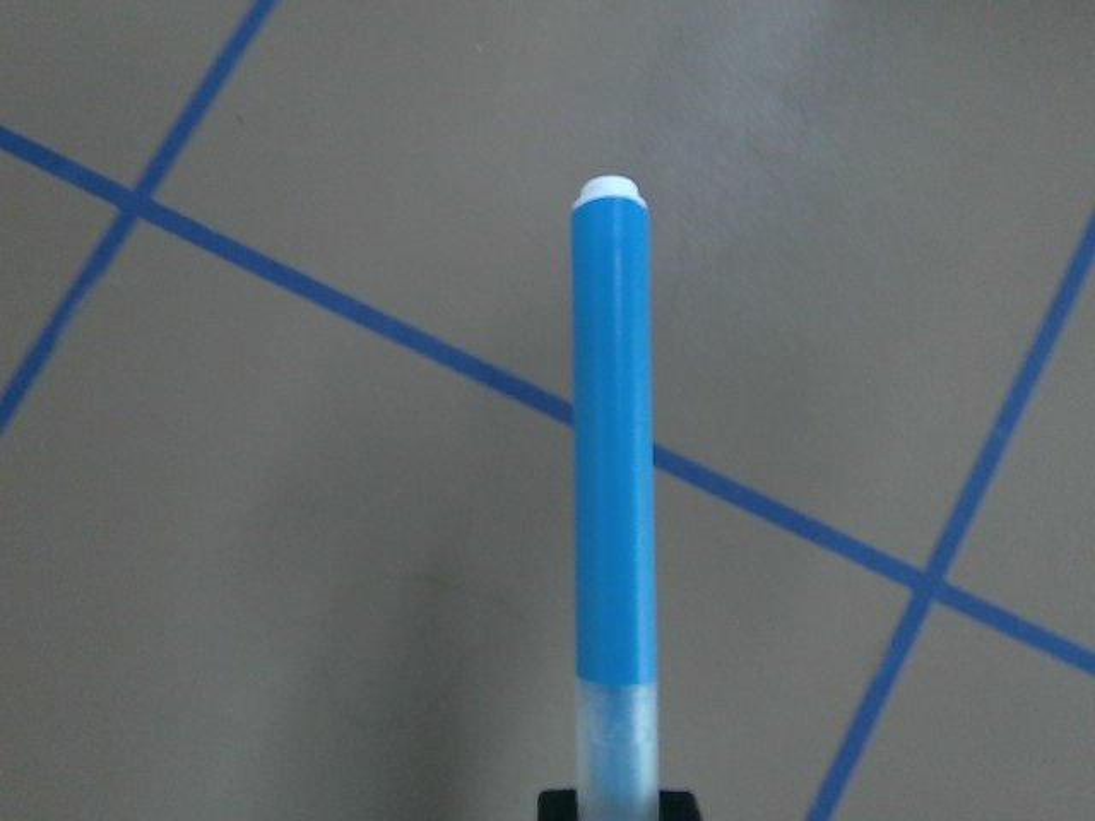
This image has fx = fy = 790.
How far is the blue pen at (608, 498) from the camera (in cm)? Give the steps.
Actual span: about 1.4 cm
Edge pixels: (577, 499), (652, 498)
Apparent span = sqrt((652 - 577)^2 + (499 - 498)^2) = 75 px
Depth = focal length * actual span / apparent span = 790 * 1.4 / 75 = 14.7 cm
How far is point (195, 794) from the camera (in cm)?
34.0
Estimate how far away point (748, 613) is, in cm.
35.3
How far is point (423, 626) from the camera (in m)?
0.349
